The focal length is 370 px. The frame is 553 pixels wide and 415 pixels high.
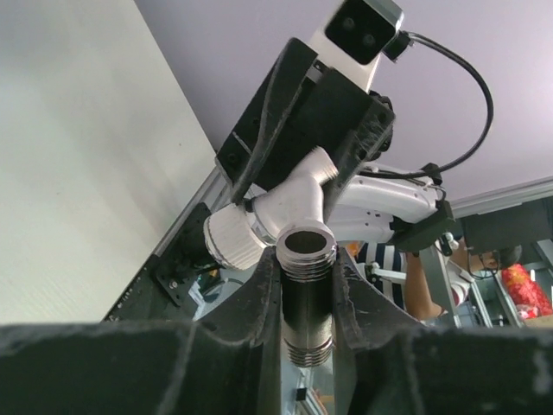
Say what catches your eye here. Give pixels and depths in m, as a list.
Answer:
- striped shirt (374,256): 1.721 m
- grey metal fitting (307,298): 0.116 m

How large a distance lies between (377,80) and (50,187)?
1.915ft

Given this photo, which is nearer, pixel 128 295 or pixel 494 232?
pixel 128 295

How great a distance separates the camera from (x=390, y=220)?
53.3 cm

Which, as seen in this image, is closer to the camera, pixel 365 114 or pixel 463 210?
pixel 365 114

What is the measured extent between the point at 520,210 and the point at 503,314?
3.913 m

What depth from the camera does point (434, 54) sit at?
680 mm

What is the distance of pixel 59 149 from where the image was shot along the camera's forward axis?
45.7 centimetres

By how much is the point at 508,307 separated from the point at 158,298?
4419 mm

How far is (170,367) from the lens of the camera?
0.036m

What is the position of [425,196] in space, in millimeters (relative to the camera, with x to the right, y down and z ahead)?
(203, -15, 487)

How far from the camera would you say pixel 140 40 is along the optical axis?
0.661 meters

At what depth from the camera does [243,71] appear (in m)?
0.762

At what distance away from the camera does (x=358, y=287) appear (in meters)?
0.096

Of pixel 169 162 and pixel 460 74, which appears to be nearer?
pixel 169 162

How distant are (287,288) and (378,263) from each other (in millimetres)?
1649

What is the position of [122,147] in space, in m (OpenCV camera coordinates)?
(-0.218, -0.086, 0.553)

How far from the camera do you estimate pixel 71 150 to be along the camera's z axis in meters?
0.473
